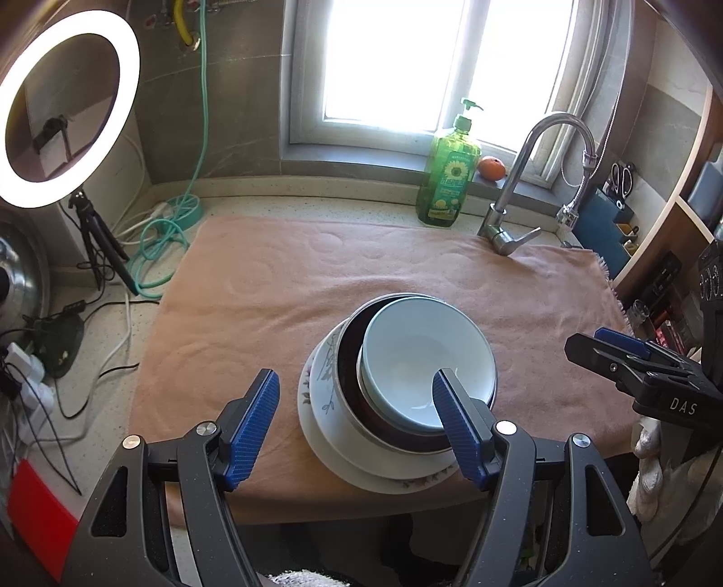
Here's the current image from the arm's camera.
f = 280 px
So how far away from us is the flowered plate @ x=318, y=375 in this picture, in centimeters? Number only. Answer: 25.5
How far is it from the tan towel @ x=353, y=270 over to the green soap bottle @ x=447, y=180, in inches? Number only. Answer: 10.7
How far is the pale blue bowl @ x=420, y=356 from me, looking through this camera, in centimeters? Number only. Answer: 21.0
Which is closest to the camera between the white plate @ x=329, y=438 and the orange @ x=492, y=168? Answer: white plate
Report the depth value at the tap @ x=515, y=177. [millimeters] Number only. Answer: 408
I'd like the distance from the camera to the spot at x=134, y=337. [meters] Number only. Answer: 0.324
